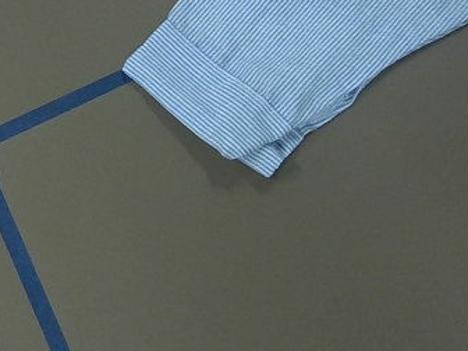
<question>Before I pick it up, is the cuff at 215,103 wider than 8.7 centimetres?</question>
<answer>No.</answer>
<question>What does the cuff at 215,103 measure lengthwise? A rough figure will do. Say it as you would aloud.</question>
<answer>Eleven centimetres.</answer>
